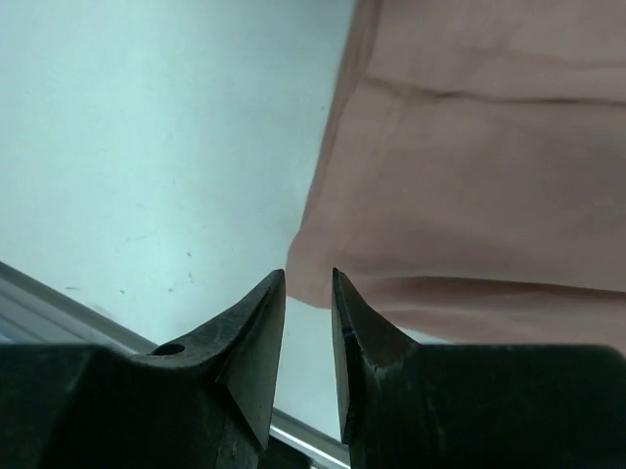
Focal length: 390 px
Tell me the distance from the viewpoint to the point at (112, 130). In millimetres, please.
I'd say 247 mm.
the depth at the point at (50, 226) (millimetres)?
The depth is 302 mm.
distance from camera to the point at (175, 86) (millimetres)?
Somewhere near 219 mm.
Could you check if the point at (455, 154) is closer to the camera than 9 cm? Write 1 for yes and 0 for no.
0
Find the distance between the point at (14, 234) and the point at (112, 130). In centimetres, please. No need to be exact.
The distance is about 16 cm.
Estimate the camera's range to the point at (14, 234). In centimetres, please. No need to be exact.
That's 33 cm.
